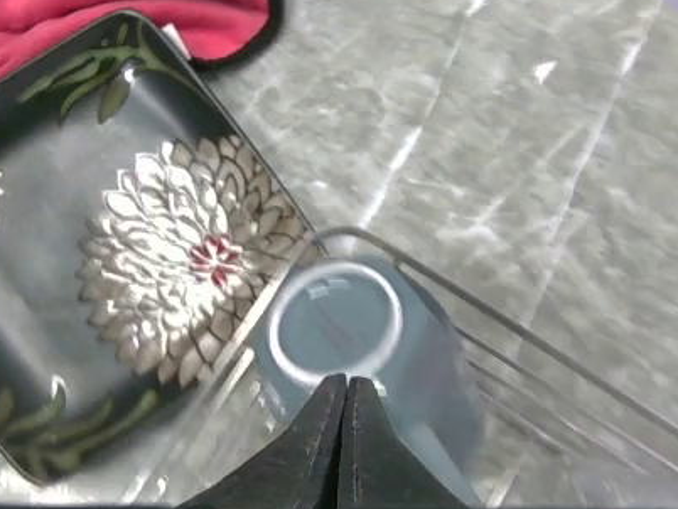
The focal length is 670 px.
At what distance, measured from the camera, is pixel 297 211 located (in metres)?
0.356

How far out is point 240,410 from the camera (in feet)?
1.175

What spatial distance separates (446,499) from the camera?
0.265ft

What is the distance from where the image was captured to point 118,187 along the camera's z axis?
375 millimetres

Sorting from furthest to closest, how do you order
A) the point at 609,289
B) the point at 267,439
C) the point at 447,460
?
the point at 609,289
the point at 267,439
the point at 447,460

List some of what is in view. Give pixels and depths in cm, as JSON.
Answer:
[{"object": "grey-blue mug", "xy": [375, 351], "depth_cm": 21.7}]

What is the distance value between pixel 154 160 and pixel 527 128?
0.218 m

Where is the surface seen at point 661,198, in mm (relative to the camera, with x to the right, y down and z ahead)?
(195, -34, 395)

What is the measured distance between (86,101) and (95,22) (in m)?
0.042

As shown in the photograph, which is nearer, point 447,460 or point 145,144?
point 447,460

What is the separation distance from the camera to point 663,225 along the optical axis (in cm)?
39.1

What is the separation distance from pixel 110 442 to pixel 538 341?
0.777ft

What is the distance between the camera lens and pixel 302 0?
1.354 ft

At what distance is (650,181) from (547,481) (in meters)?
0.190

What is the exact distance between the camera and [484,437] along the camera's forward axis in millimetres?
360

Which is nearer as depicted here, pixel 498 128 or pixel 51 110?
pixel 51 110

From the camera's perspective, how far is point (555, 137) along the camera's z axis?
1.314 feet

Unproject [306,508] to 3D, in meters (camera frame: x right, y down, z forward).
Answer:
(-0.004, 0.030, 0.076)
